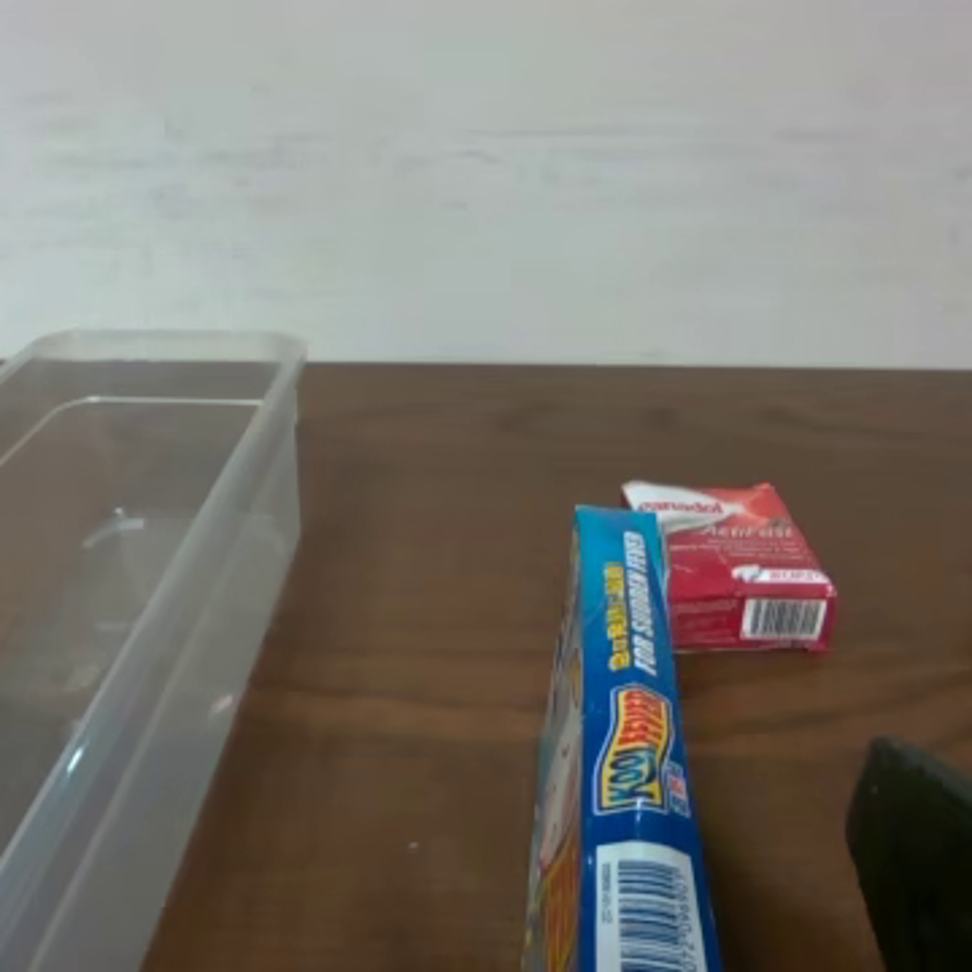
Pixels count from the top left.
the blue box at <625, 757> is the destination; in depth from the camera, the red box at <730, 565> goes closer
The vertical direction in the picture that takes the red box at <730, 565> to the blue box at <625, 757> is down.
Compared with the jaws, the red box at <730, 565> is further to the right in the image.
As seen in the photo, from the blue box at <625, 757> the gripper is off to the left.
